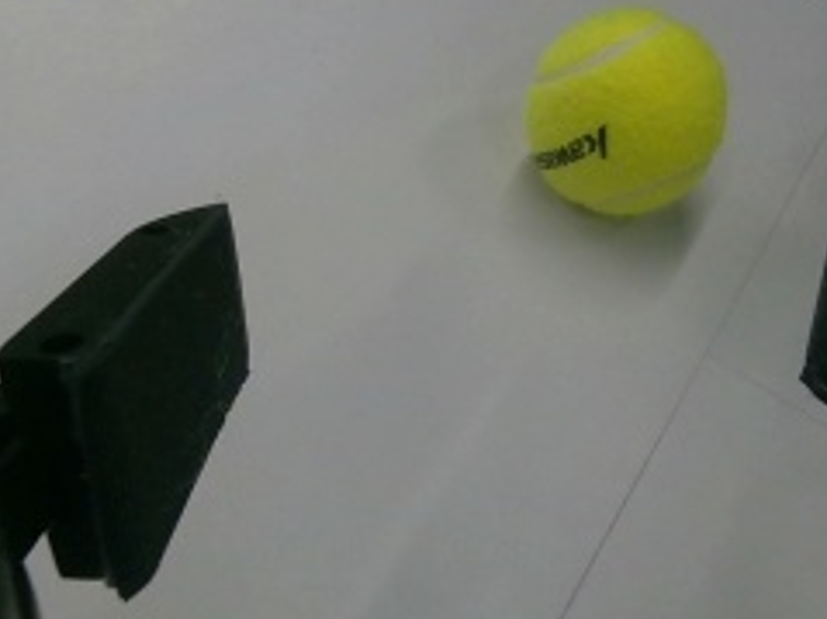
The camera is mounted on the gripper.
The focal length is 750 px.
From the camera, how far is the tennis ball located at x=624, y=95 in centimeters? Tell me briefly. -> Looking through the camera, the tennis ball located at x=624, y=95 is about 22.3 centimetres away.
narrower than 4 centimetres, the tennis ball located at x=624, y=95? -> No
